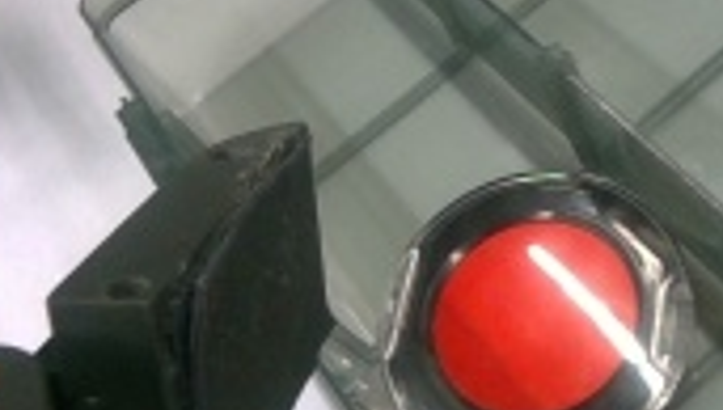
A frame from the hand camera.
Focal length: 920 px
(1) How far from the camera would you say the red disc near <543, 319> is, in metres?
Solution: 0.171
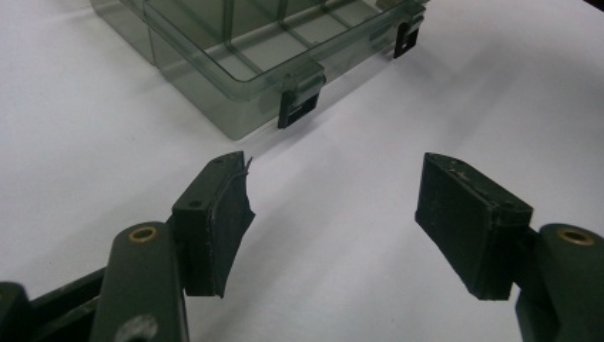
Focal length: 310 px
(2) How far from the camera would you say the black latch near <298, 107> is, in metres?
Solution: 0.164
